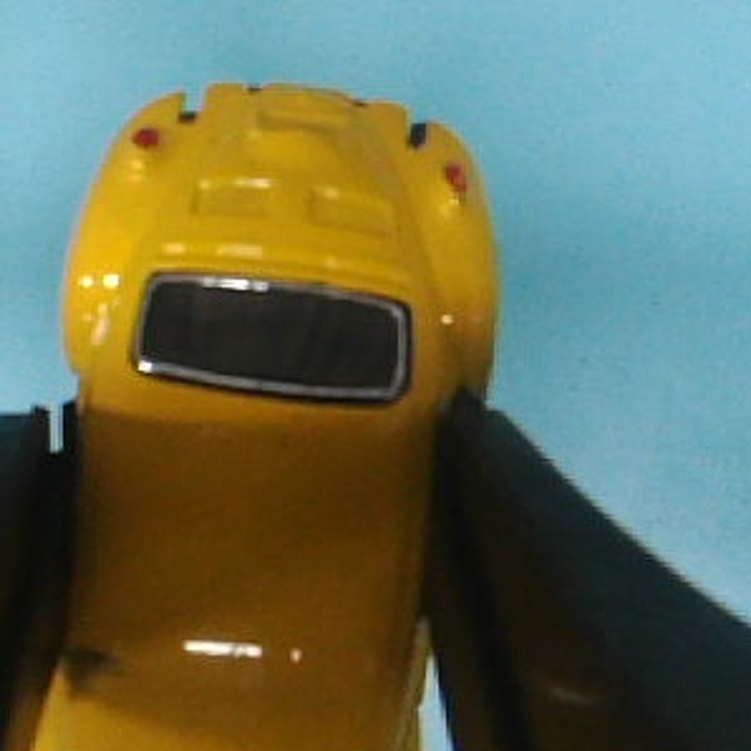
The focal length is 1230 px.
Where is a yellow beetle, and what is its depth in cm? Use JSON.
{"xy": [268, 419], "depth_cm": 11.2}
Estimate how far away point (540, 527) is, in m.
0.093
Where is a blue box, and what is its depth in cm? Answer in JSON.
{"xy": [696, 165], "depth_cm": 26.8}
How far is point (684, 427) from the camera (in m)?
0.262
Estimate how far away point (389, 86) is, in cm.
27.8
